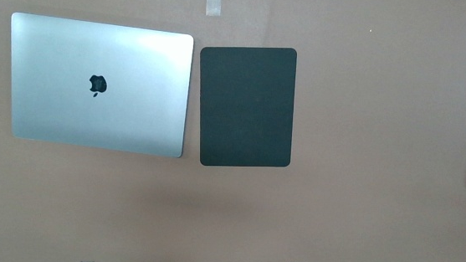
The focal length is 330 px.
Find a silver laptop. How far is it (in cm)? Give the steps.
Pixel: (101, 85)
Edges: (12, 74), (186, 96)
Size in pixels = sqrt((186 - 12)^2 + (96 - 74)^2) = 175 px
Actual size: about 30.2 cm
Distance = focal length * actual size / size in pixels = 330 * 30.2 / 175 = 56.9 cm
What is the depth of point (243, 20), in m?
0.538
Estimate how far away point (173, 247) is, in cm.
62.8
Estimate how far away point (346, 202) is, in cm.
60.5
